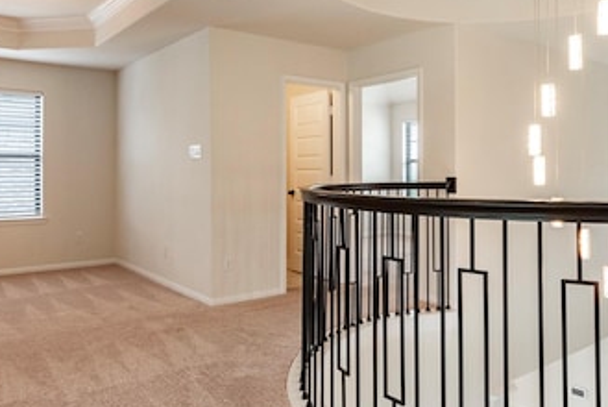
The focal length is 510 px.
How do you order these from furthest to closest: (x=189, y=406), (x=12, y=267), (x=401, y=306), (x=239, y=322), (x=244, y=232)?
(x=12, y=267) > (x=244, y=232) > (x=239, y=322) > (x=189, y=406) > (x=401, y=306)

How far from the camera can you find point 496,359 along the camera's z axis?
4.72m

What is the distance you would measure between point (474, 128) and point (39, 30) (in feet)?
15.3

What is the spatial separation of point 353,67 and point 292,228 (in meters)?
2.11

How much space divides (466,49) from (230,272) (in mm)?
3008

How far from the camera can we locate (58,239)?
6231 mm

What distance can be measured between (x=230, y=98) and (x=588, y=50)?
13.5 feet

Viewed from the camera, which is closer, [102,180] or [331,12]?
[331,12]

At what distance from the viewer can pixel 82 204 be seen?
6.39 metres

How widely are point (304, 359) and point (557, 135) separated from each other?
4.26m

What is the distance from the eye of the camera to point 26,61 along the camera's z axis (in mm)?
5801

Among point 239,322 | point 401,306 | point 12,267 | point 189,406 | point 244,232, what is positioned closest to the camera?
point 401,306

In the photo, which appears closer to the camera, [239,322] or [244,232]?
[239,322]

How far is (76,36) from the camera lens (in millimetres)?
5278

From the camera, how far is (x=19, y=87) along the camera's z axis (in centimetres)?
581

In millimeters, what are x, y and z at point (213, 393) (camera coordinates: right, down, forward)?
(-520, 1054, 2885)

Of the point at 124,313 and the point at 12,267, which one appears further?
the point at 12,267

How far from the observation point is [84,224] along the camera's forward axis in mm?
6412

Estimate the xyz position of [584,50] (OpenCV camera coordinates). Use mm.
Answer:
(3111, -1721, 5846)

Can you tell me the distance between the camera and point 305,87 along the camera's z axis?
5.99m

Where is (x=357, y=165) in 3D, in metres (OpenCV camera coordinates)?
(0.56, -0.43, 5.57)

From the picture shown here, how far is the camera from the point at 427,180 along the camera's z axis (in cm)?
498

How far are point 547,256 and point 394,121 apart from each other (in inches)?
146
